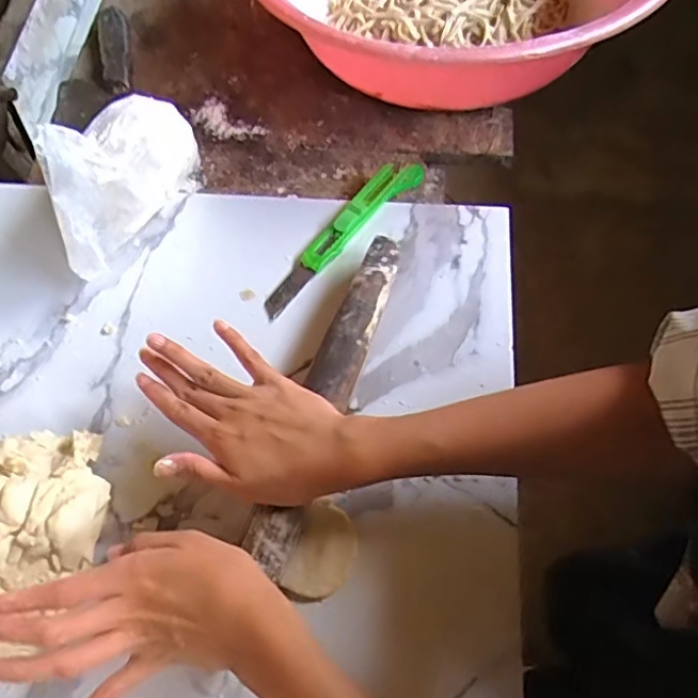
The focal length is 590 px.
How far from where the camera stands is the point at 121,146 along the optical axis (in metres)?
0.47

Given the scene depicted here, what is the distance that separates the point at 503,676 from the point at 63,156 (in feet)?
1.50

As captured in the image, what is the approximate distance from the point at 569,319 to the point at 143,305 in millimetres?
1786

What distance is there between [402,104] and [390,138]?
3.3cm

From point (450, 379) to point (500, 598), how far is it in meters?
0.16

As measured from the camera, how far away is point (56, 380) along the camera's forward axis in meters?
0.47

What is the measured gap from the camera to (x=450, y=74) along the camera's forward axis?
483 mm

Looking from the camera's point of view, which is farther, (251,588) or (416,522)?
(416,522)

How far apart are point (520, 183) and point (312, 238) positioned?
4.022 ft

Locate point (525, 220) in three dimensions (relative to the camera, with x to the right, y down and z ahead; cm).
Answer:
(50.9, -37.1, 171.3)

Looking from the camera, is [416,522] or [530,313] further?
[530,313]

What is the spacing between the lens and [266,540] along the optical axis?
0.37 m

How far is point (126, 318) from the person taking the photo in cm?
48.9

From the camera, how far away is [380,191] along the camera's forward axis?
0.54 m

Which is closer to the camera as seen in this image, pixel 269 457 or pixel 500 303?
pixel 269 457

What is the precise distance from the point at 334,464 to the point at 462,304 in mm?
194

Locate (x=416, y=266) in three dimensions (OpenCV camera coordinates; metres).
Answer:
(0.058, -0.070, 0.505)

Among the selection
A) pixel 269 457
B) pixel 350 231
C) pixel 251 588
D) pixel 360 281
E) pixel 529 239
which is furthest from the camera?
pixel 529 239

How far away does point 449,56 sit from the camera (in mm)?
450

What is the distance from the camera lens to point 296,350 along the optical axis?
469mm

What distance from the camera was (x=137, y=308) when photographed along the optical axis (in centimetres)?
49.2

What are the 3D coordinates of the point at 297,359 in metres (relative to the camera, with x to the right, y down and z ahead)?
(-0.041, 0.008, 0.467)

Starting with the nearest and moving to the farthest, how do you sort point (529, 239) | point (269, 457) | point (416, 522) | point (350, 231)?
point (269, 457), point (416, 522), point (350, 231), point (529, 239)
